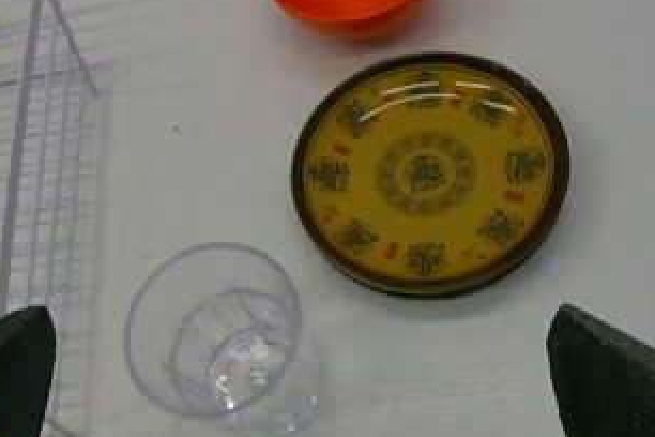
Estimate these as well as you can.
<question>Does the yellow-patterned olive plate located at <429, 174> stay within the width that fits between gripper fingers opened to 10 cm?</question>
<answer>nope</answer>
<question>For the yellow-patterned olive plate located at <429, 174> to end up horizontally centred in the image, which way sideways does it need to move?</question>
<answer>left</answer>
